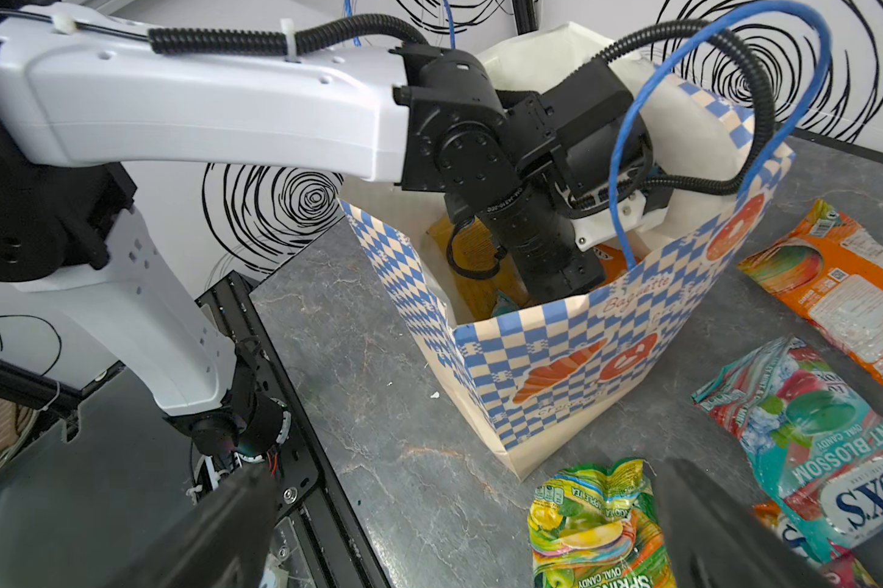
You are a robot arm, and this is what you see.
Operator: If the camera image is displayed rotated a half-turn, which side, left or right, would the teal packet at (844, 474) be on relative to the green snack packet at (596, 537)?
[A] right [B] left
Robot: B
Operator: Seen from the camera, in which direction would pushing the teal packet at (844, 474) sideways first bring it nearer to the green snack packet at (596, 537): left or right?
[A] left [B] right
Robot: A
